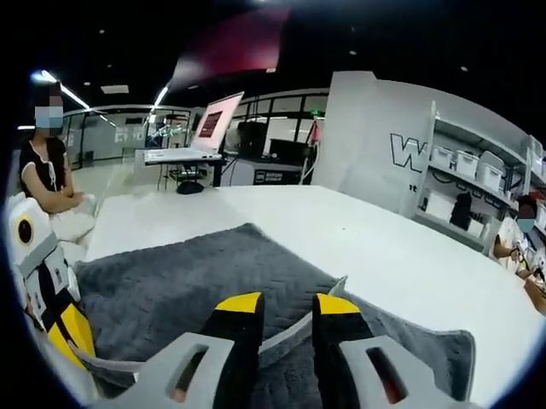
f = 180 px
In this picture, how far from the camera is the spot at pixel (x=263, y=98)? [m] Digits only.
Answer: 4.08
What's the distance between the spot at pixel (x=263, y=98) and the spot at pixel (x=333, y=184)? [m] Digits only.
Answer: 3.27
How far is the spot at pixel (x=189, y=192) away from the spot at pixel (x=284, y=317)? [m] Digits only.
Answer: 0.51
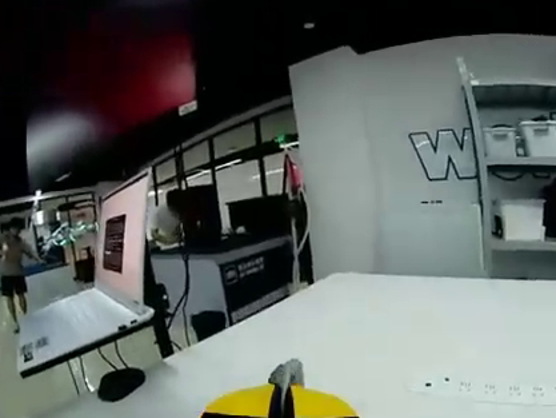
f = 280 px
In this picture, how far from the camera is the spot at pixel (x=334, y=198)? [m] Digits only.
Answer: 2.61
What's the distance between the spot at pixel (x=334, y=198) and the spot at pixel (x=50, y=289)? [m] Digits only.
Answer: 3.51
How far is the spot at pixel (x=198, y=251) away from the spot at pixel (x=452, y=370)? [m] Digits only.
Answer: 2.16
